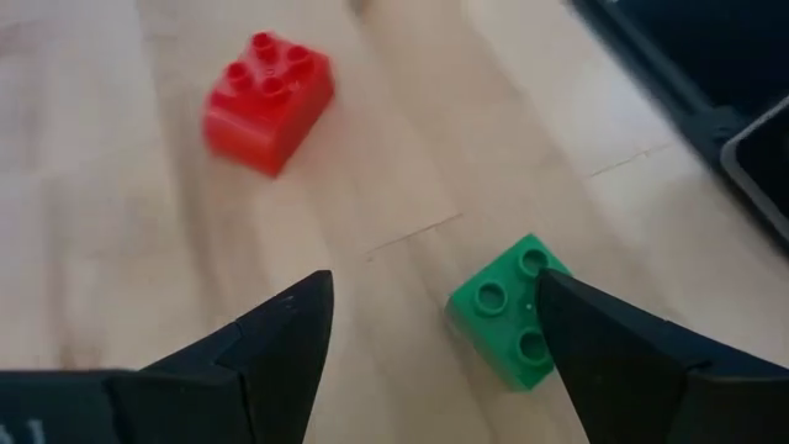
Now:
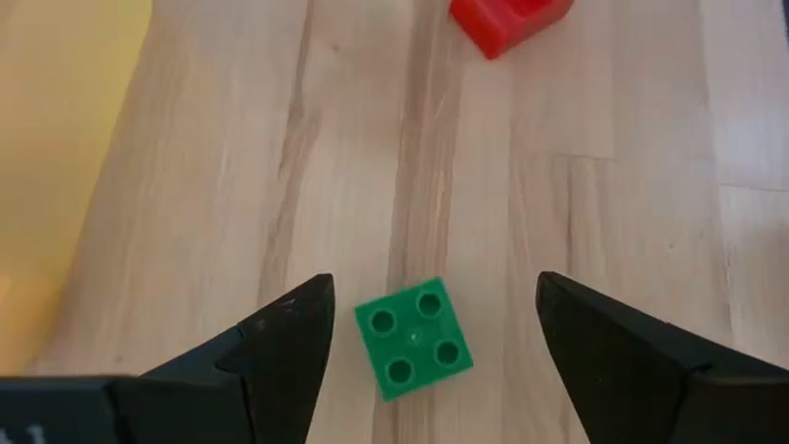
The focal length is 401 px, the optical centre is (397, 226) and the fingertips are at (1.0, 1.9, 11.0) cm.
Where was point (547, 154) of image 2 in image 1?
[381, 249]
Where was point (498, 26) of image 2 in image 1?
[259, 136]
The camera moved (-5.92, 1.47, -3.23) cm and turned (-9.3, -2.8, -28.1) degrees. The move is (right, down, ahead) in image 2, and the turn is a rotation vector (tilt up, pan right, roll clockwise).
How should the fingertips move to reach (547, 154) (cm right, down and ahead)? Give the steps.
Match in image 1: (381, 249)
Lens distortion: small
Without the rotation = (381, 249) rotated by (9.3, 2.8, 28.1) degrees = (407, 181)
Disparity in x = 407 - 547 = -140 px
Pixels from centre = 407 - 397 = 10 px
Depth = (focal length * move right - pixels from centre * move ahead) / disparity = (401 * (-5.92) - 10 * (-3.23)) / (-140) = (-2373.92 - (-32.3)) / (-140) = -2341.62 / (-140) = 16.7 cm
Right of the camera = (x - centre x) * depth / focal length = (547 - 397) * 16.7 / 401 = 6.2 cm
Down from the camera = (y - centre y) * depth / focal length = (154 - 226) * 16.7 / 401 = -3.0 cm
From the fingertips = (right, down, depth) - fingertips = (6.2, -3.0, 16.7) - (1.0, 1.9, 11.0) = (5.2, -4.9, 5.7) cm
Is that point where the fingertips would close? no
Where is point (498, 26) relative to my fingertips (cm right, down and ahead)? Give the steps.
Match in image 1: (259, 136)
Lens distortion: small
Without the rotation = (259, 136) rotated by (9.3, 2.8, 28.1) degrees = (349, 15)
Disparity in x = 349 - 498 = -149 px
Pixels from centre = 349 - 397 = -48 px
Depth = (focal length * move right - pixels from centre * move ahead) / disparity = (401 * (-5.92) - (-48) * (-3.23)) / (-149) = (-2373.92 - 155.04) / (-149) = -2528.96 / (-149) = 17.0 cm
Right of the camera = (x - centre x) * depth / focal length = (498 - 397) * 17.0 / 401 = 4.3 cm
Down from the camera = (y - centre y) * depth / focal length = (26 - 226) * 17.0 / 401 = -8.5 cm
From the fingertips = (right, down, depth) - fingertips = (4.3, -8.5, 17.0) - (1.0, 1.9, 11.0) = (3.3, -10.4, 6.0) cm
Is that point where the fingertips would close? no
